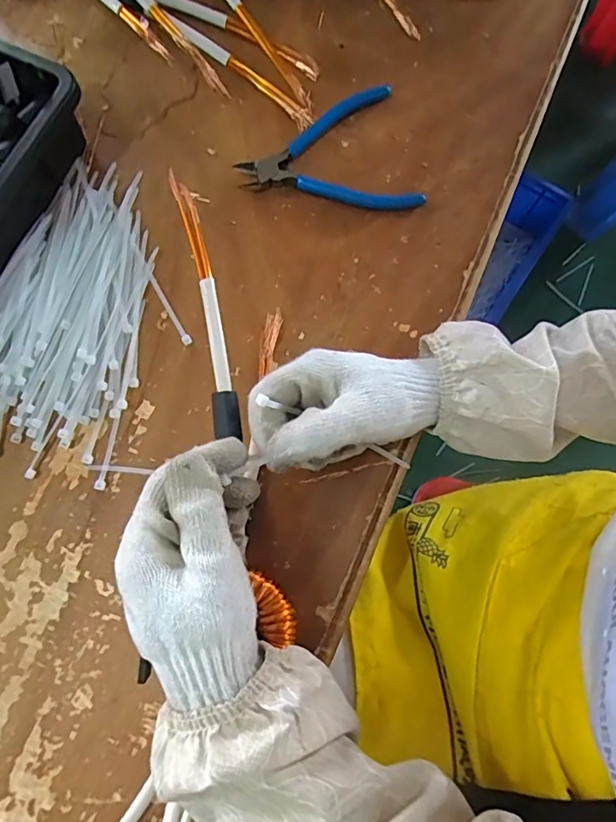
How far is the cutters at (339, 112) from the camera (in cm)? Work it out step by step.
Edge pixels: (234, 165), (425, 201)
Physical size ≈ 15.8 cm
Size in the image = √((425 - 234)² + (201 - 165)²) = 194 px
Focal length ≈ 520 px
Distance = focal length × physical size / size in the image = 520 × 15.8 / 194 = 42.4 cm
